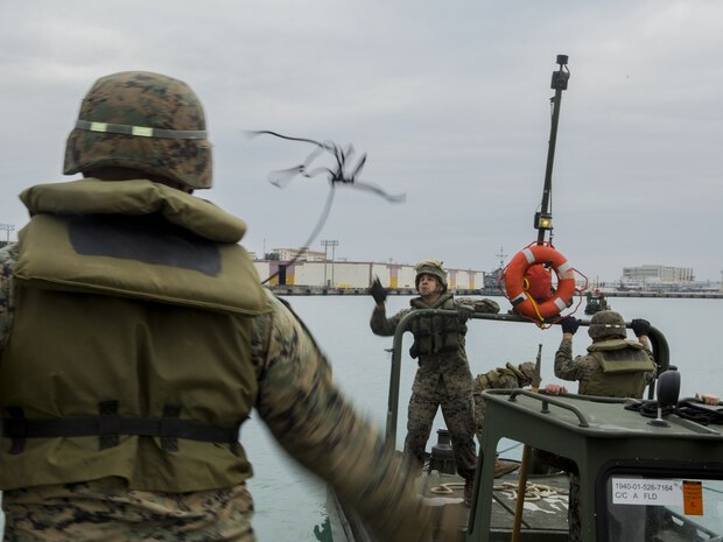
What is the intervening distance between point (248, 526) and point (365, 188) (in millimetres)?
880

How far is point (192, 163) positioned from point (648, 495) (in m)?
2.04

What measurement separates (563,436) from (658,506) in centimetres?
40

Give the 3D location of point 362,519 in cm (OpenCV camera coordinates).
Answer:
(0, 50, 190)

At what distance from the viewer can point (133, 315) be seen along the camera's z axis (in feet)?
5.59

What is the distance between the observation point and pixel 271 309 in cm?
186

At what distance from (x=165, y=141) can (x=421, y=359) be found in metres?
6.10

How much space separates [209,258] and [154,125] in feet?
0.98

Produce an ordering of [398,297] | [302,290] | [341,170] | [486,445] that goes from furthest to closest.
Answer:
[398,297] → [302,290] → [486,445] → [341,170]

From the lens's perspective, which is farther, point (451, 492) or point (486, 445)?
point (451, 492)

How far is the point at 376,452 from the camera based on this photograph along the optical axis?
1919 millimetres

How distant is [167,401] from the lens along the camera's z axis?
67.8 inches

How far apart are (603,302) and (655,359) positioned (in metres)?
1.12

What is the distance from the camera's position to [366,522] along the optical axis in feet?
6.23

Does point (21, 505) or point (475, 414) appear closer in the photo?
point (21, 505)

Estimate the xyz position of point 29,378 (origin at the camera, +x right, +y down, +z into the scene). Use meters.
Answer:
(-0.58, 0.19, 1.65)

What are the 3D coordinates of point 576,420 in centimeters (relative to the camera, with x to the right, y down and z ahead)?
(78, 54, 342)

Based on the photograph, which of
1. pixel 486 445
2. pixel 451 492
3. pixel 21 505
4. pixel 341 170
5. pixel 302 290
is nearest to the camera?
pixel 21 505

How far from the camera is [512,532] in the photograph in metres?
4.53

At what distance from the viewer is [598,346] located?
6.45 m

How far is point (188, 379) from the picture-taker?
5.68ft

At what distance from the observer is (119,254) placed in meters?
1.70
